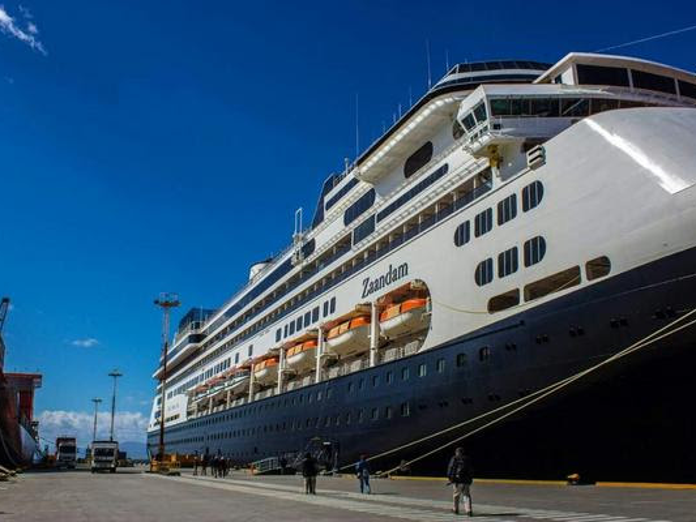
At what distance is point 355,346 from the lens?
31909 mm

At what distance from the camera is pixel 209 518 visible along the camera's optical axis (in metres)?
12.6

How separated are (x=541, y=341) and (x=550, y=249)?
2611 millimetres

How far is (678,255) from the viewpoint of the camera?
1542 cm

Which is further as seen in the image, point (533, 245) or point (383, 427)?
point (383, 427)

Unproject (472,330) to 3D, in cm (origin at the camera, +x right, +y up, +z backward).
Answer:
(388, -219, -2198)

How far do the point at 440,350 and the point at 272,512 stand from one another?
10244mm

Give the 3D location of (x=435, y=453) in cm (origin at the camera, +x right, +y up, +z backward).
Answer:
(286, -630, -2296)

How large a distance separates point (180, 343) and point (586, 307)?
217ft

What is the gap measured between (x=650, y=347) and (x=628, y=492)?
320 cm

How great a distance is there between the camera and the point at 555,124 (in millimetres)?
22999

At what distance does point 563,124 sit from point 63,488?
21.5 m

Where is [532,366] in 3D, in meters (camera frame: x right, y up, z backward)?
(4.92, -2.81, -18.78)

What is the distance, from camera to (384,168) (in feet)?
110

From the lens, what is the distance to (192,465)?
56.1 m

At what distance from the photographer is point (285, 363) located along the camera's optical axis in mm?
41351

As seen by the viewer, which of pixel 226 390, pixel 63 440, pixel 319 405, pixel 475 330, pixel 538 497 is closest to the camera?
pixel 538 497

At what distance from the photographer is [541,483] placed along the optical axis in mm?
18816

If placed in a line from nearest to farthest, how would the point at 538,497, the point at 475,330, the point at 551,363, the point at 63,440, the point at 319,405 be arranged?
the point at 538,497 < the point at 551,363 < the point at 475,330 < the point at 319,405 < the point at 63,440

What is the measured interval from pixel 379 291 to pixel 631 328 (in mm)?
14947

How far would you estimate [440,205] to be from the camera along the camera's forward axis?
27.2m

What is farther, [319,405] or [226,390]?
[226,390]

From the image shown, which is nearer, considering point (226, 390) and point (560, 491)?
point (560, 491)
